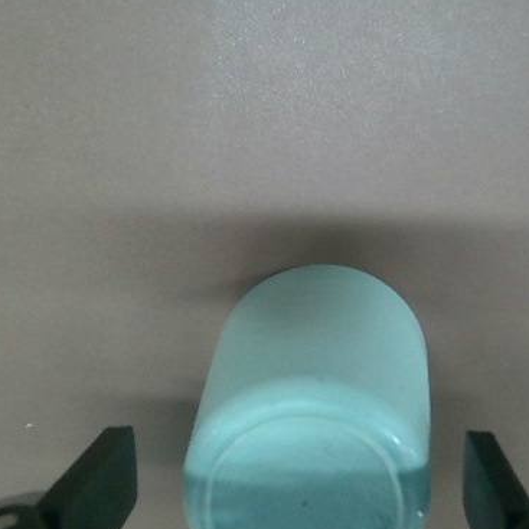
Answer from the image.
From the wrist camera view, how far is the mint cup at (307, 476) from the fingertips? No need to be exact.
5 centimetres.
